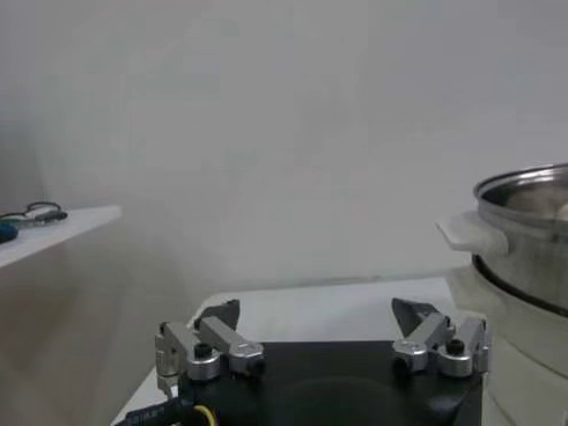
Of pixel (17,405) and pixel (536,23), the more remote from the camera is pixel (17,405).
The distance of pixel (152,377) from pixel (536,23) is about 31.3 inches.
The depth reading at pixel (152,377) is 20.8 inches.
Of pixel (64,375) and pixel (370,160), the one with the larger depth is pixel (64,375).
